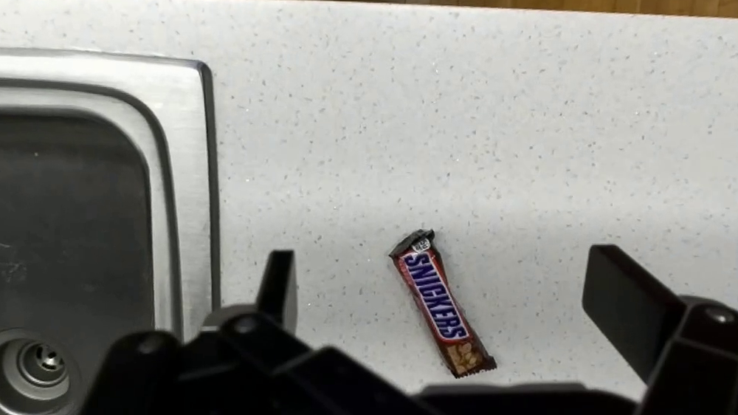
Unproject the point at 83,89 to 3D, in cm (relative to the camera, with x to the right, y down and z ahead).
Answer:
(-19.5, -8.1, 35.9)

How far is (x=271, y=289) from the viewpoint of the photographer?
0.13 m

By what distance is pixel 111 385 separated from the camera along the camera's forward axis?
9.2 centimetres

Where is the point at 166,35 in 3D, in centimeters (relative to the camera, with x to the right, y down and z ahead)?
(-13.7, -11.7, 35.8)

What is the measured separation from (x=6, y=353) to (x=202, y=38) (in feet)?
1.42

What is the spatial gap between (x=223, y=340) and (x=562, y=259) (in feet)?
1.16

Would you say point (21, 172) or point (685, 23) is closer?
point (685, 23)

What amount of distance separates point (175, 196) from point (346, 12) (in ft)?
0.58

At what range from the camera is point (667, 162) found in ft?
1.33

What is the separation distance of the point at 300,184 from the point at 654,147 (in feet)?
0.84

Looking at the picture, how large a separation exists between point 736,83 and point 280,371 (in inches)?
16.74

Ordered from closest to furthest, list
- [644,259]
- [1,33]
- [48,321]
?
[1,33], [644,259], [48,321]

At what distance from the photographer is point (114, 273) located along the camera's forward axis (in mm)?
519

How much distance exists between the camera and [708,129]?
1.320ft

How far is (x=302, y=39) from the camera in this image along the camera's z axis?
366 mm

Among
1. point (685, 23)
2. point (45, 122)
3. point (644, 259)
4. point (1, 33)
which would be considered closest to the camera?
point (1, 33)

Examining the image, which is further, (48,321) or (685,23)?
(48,321)

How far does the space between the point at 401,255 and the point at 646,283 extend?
0.824 feet

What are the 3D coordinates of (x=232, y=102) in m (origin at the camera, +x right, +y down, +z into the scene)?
(-0.095, -0.073, 0.371)

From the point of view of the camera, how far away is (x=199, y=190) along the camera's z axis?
1.243 feet

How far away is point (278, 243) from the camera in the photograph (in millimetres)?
395

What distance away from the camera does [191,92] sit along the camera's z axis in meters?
0.36
